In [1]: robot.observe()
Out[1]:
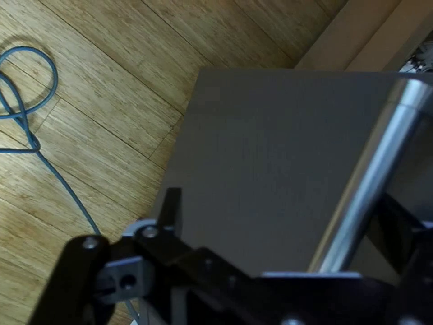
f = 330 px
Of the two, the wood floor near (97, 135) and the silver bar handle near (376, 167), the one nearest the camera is the silver bar handle.
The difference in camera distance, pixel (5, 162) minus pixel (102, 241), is 63.4 centimeters.
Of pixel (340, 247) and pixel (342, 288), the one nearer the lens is pixel (342, 288).
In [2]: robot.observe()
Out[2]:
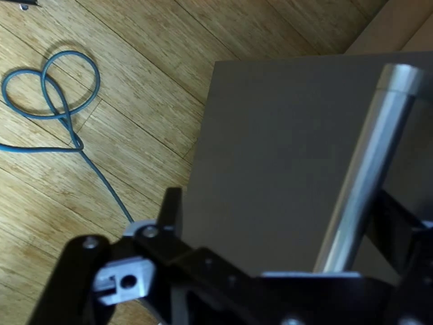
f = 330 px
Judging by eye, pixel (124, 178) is 83.1 centimeters from the camera.
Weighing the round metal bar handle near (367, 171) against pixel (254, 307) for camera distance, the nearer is pixel (254, 307).
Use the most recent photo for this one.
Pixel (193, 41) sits 76.7 centimeters from the camera.
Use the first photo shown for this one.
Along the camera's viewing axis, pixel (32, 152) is 70.4 centimeters out.
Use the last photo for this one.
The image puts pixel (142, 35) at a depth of 74.4 centimeters.
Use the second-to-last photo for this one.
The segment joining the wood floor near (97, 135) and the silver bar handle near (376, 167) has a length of 72.5 centimeters.
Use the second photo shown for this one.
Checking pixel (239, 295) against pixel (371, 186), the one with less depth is pixel (239, 295).
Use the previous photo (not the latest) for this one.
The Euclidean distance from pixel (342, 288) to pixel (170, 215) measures 6.6 centimeters.
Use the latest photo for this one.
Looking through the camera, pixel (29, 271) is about 85.7 centimeters away.
